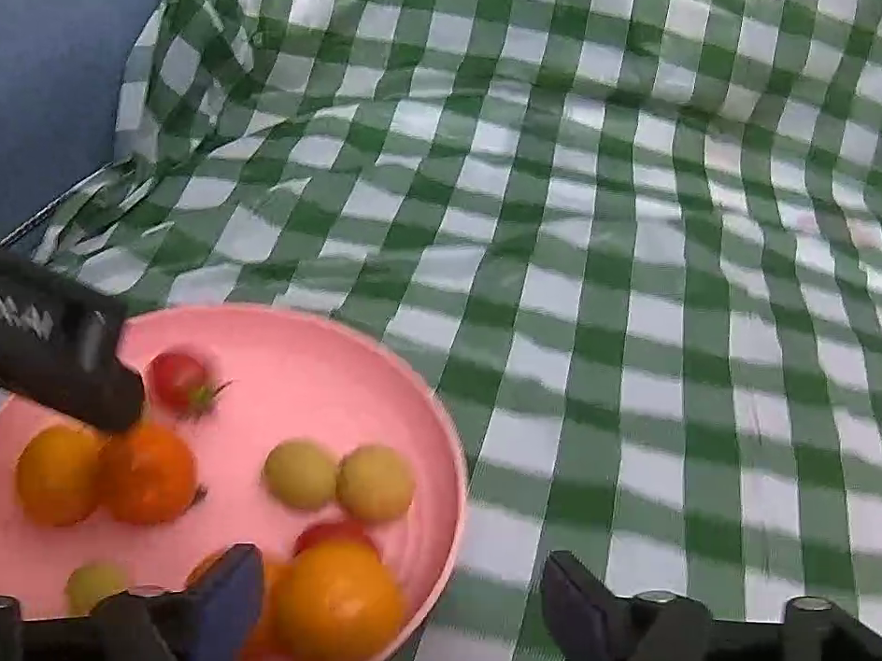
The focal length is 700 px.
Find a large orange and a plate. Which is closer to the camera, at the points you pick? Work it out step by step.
Large orange: pixel (338, 598), depth ≈ 20.2 cm
Plate: pixel (394, 381), depth ≈ 30.3 cm
Comparison: 20.2 < 30.3
Answer: large orange
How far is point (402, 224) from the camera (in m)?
0.429
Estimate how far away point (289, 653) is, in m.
0.211
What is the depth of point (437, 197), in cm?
45.4
